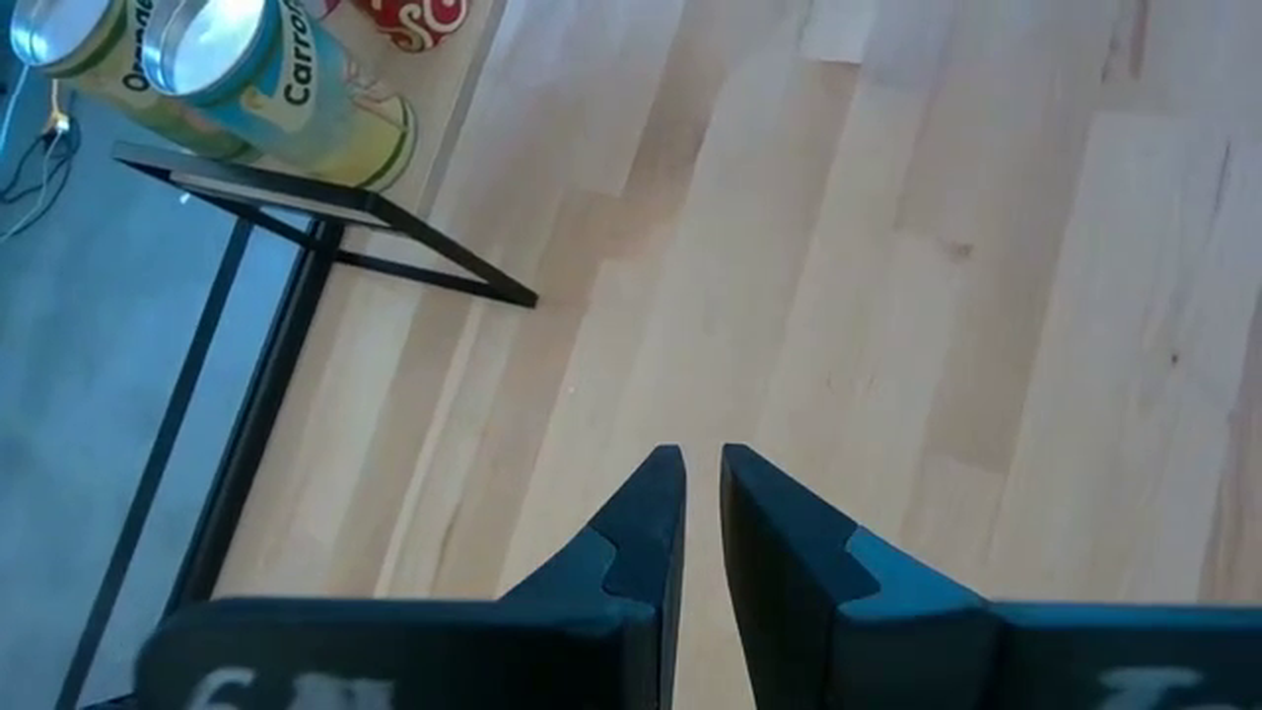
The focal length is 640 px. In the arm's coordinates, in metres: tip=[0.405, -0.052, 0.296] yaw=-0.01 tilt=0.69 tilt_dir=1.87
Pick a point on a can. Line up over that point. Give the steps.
Can: pixel (71, 36)
Going straight down, the gripper lands at: (777, 535)
Gap right in the image: about -0.301 m
Gap up in the image: about 0.224 m
Image right, in the arm's axes = (cos(yaw), sin(yaw)) = (cos(-0.01), sin(-0.01)) = (1.000, -0.010)
Image up, in the arm's axes = (-sin(yaw), cos(yaw)) = (0.010, 1.000)
Move = gap right * image right + gap up * image up = -0.301 * (1.000, -0.010) + 0.224 * (0.010, 1.000) = (-0.299, 0.227) m
Goal = tip + move = (0.405, -0.052) + (-0.299, 0.227) = (0.106, 0.175) m
Distance to move = sqrt((-0.299)^2 + 0.227^2) = 0.375 m
Lined up before moving (within 0.02 m)? 0.375 >= 0.02, so no
